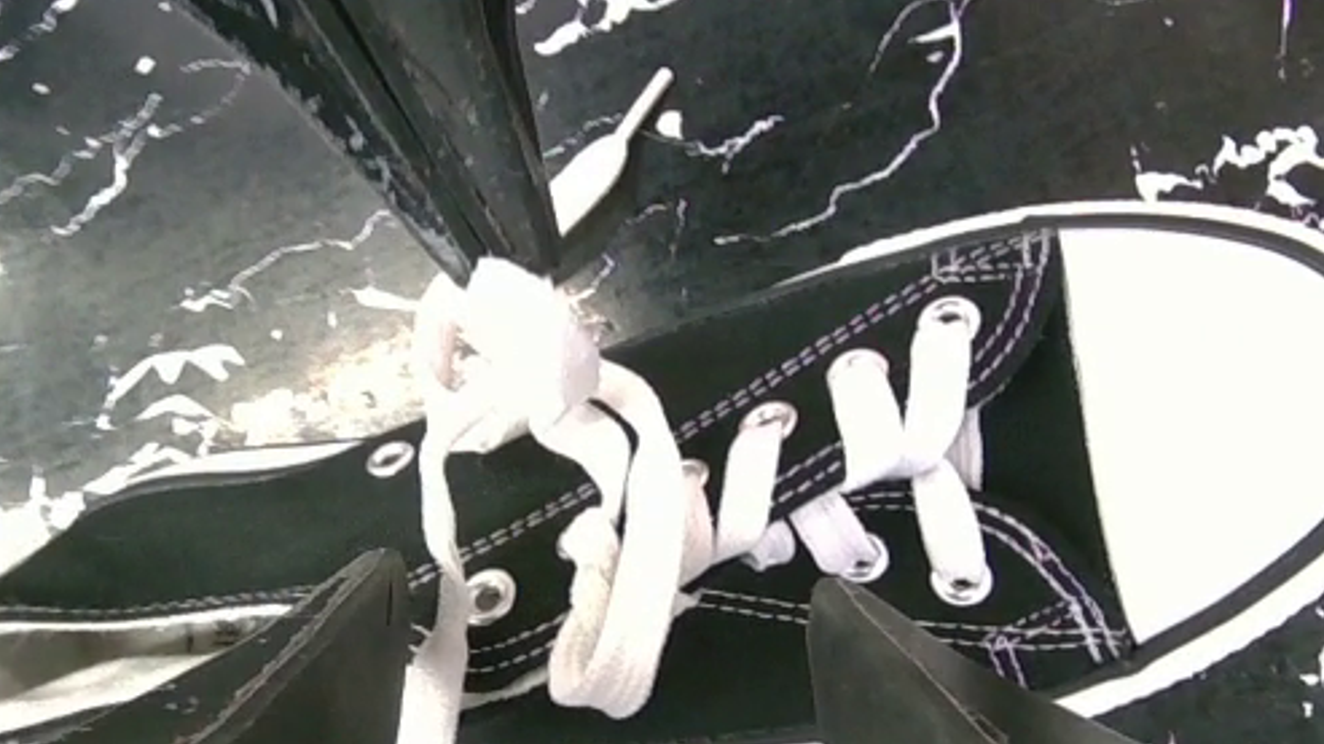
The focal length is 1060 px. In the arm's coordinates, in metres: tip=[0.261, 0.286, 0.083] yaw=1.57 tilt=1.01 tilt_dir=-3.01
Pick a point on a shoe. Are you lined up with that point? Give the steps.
Shoe: at (1097, 433)
Going straight down, the gripper lands at: (597, 602)
Error right in the picture ≈ 0.074 m
Error up in the picture ≈ 0.025 m
Picture right, in the arm's axes = (cos(yaw), sin(yaw)) = (cos(1.57), sin(1.57)) = (0.001, 1.000)
Picture up, in the arm's axes = (-sin(yaw), cos(yaw)) = (-1.000, 0.001)
Move = error right * picture right + error up * picture up = 0.074 * (0.001, 1.000) + 0.025 * (-1.000, 0.001) = (-0.025, 0.074) m
Target = tip + move = (0.261, 0.286) + (-0.025, 0.074) = (0.236, 0.360) m
Length of the move = sqrt((-0.025)^2 + 0.074^2) = 0.078 m
Lined up (within 0.02 m)? 0.078 >= 0.02, so no
